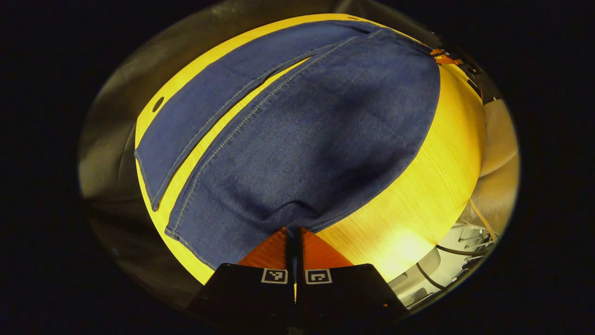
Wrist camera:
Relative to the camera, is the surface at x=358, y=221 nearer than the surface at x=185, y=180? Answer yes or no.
Yes
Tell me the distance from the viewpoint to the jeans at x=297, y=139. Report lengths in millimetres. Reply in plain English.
The jeans at x=297, y=139 sits about 134 millimeters away.
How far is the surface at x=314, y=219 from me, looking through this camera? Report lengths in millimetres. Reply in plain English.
About 126 millimeters from the camera.
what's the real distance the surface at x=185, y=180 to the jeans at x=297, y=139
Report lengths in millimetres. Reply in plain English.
My estimate is 161 millimeters.
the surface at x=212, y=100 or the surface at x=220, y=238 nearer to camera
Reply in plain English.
The surface at x=220, y=238, it seems.
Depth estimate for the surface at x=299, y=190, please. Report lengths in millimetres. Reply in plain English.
Roughly 131 millimeters.
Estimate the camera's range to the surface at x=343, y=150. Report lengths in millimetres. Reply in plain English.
About 128 millimeters.
